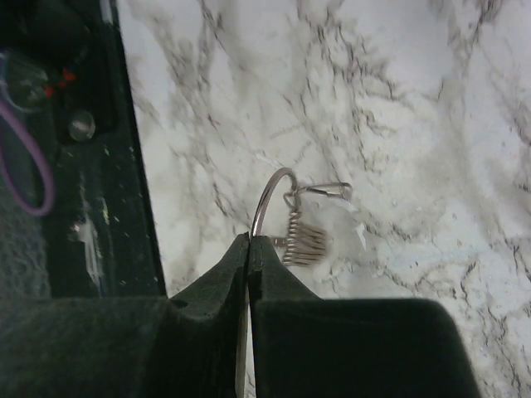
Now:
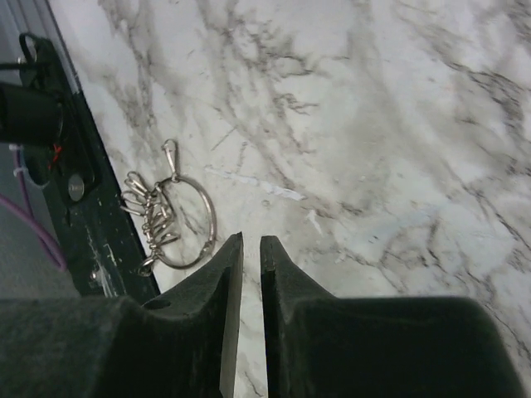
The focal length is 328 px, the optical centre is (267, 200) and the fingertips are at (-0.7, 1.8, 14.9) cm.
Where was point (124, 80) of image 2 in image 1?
[181, 32]
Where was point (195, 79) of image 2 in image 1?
[270, 62]
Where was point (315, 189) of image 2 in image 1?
[370, 205]
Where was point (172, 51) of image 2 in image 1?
[251, 25]
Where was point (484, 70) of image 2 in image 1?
out of view
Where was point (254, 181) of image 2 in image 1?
[309, 181]
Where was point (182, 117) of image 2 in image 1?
[243, 94]
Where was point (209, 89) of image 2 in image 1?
[284, 77]
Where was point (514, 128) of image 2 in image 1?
out of view
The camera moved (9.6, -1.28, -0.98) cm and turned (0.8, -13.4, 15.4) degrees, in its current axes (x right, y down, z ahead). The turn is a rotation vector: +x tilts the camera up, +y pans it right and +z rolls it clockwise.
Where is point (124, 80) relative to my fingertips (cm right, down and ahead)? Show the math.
In image 1: (181, 32)
Lens distortion: small
Without the rotation = (181, 32) rotated by (-0.8, 13.4, -15.4) degrees = (221, 63)
Disparity in x = 221 - 124 = 97 px
Pixels from centre = 221 - 267 = -46 px
Depth = (focal length × move right - pixels from centre × move ahead) / disparity = (328 × 9.6 - (-46) × (-0.98)) / 97 = (3148.8 - 45.08) / 97 = 3103.72 / 97 = 32.0 cm
Right of the camera ≈ -14.0 cm
Down from the camera ≈ -11.9 cm
Offset = (right, down, depth) - fingertips = (-14.0, -11.9, 32.0) - (-0.7, 1.8, 14.9) = (-13.3, -13.7, 17.1) cm
Between the fingers? no
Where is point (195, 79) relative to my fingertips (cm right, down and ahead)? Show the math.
In image 1: (270, 62)
Lens distortion: small
Without the rotation = (270, 62) rotated by (-0.8, 13.4, -15.4) degrees = (310, 59)
Disparity in x = 310 - 195 = 115 px
Pixels from centre = 310 - 267 = 43 px
Depth = (focal length × move right - pixels from centre × move ahead) / disparity = (328 × 9.6 - 43 × (-0.98)) / 115 = (3148.8 - (-42.14)) / 115 = 3190.94 / 115 = 27.7 cm
Right of the camera = (x - centre x) × depth / focal length = (195 - 267) × 27.7 / 328 = -6.1 cm
Down from the camera = (y - centre y) × depth / focal length = (79 - 200) × 27.7 / 328 = -10.2 cm
Offset = (right, down, depth) - fingertips = (-6.1, -10.2, 27.7) - (-0.7, 1.8, 14.9) = (-5.4, -12.0, 12.8) cm
Between the fingers? no
